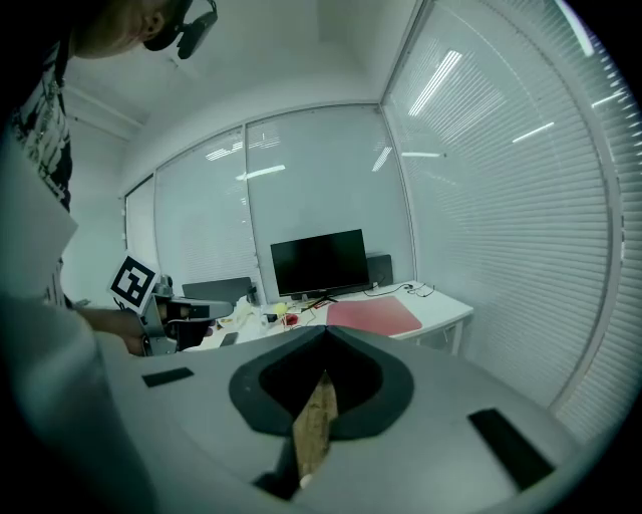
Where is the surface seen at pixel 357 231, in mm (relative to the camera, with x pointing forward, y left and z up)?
(959, -216, 145)

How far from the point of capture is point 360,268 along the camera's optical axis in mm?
966

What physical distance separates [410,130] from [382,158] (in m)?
0.316

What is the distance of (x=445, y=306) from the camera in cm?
65.4

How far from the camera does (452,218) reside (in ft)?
2.240

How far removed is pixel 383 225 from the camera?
1123 millimetres

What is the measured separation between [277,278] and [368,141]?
130.9 centimetres

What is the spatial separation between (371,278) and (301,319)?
1.956ft

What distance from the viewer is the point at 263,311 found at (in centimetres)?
101.7

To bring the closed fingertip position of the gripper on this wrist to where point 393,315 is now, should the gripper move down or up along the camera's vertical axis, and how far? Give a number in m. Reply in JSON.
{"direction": "down", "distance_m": 0.265}

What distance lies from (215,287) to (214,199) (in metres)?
0.779

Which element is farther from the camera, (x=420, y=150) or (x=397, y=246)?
(x=397, y=246)

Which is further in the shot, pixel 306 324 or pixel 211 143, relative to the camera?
pixel 211 143

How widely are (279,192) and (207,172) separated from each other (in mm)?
794

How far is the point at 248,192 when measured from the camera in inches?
44.10

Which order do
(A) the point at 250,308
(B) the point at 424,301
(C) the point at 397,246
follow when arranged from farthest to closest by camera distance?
(C) the point at 397,246 → (A) the point at 250,308 → (B) the point at 424,301

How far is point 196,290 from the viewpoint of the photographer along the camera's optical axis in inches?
45.48

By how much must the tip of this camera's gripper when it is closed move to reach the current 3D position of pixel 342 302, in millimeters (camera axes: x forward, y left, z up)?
(889, -132, -277)

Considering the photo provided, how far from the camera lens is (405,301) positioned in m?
0.826

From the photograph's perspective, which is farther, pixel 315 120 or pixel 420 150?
pixel 315 120

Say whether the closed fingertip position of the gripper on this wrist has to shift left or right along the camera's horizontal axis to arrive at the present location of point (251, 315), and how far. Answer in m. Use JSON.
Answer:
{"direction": "left", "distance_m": 0.505}

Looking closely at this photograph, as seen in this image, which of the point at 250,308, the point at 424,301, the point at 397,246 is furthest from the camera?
the point at 397,246

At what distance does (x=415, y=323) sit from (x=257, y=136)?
176.6 cm

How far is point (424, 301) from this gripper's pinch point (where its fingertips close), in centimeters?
91.7

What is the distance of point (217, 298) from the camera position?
115.2cm

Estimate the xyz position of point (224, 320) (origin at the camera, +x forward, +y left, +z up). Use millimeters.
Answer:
(801, 620, -415)

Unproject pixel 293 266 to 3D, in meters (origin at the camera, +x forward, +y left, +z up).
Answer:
(0.997, 0.204, -0.084)
